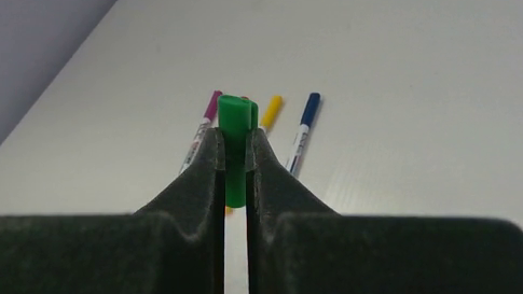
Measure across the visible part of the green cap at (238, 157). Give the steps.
True size ≈ 3.6 cm
Edges: (238, 96), (238, 207)
Size in pixels = 207 − 96 = 111 px
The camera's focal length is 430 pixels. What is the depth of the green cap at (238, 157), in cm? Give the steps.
Depth = focal length × true size ÷ size in pixels = 430 × 3.6 ÷ 111 = 13.9 cm
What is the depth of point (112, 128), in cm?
60.1
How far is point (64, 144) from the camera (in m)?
0.632
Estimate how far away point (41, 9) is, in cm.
79.3
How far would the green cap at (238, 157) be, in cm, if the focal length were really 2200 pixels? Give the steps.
Depth = focal length × true size ÷ size in pixels = 2200 × 3.6 ÷ 111 = 71.4 cm
